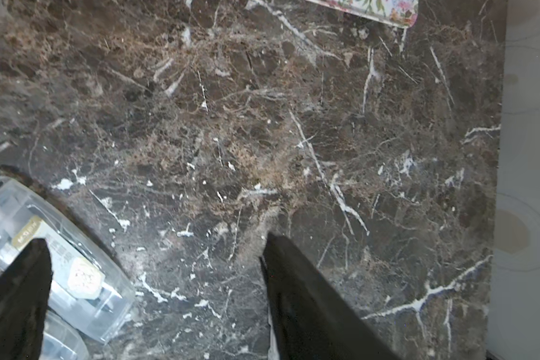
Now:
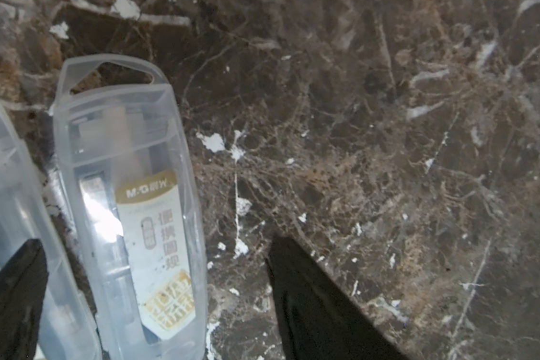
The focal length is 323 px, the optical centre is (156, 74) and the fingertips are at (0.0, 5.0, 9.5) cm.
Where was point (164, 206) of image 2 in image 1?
[43, 234]
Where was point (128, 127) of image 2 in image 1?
[3, 211]
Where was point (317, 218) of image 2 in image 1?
[159, 177]
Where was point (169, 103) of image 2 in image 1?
[16, 187]
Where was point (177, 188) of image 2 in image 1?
[43, 221]
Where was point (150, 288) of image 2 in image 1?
[67, 276]
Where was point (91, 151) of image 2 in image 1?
out of view
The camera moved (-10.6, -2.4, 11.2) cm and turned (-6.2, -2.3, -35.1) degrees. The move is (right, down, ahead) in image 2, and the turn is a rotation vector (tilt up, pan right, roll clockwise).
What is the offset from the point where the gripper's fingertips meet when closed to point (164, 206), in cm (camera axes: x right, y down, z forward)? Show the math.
Match in image 1: (43, 234)
Lens distortion: small
Corrected for the turn = (43, 234) rotated by (6.2, 2.3, 35.1) degrees = (3, 108)
Disparity in x = 3 − 164 = -161 px
Pixels from centre = 3 − 156 = -153 px
Depth = (focal length × move right − pixels from centre × move ahead) / disparity = (323 × (-10.6) − (-153) × 11.2) / (-161) = (-3423.8 − (-1713.6)) / (-161) = -1710.2 / (-161) = 10.6 cm
Right of the camera ≈ 0.3 cm
Down from the camera ≈ 4.1 cm
Offset = (right, down, depth) − fingertips = (0.3, 4.1, 10.6) − (0.0, 5.0, 9.5) = (0.3, -0.9, 1.1) cm
Between the fingers? maybe
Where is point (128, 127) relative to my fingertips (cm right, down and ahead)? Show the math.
Match in image 1: (3, 211)
Lens distortion: small
Corrected for the turn = (3, 211) rotated by (6.2, 2.3, 35.1) degrees = (-17, 69)
Disparity in x = -17 − 128 = -145 px
Pixels from centre = -17 − 156 = -173 px
Depth = (focal length × move right − pixels from centre × move ahead) / disparity = (323 × (-10.6) − (-173) × 11.2) / (-145) = (-3423.8 − (-1937.6)) / (-145) = -1486.2 / (-145) = 10.2 cm
Right of the camera = (x − centre x) × depth / focal length = (128 − 156) × 10.2 / 323 = -0.9 cm
Down from the camera = (y − centre y) × depth / focal length = (127 − 74) × 10.2 / 323 = 1.7 cm
Offset = (right, down, depth) − fingertips = (-0.9, 1.7, 10.2) − (0.0, 5.0, 9.5) = (-0.9, -3.3, 0.7) cm
Between the fingers? no
